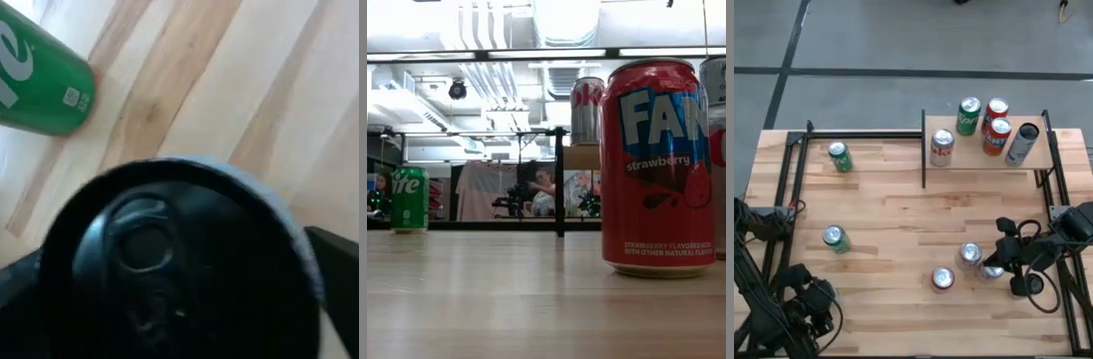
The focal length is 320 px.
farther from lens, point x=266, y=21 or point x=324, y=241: Point x=266, y=21
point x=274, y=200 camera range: 20.2 centimetres
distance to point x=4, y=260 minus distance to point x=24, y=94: 9.0 centimetres
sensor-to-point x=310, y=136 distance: 20.0 centimetres
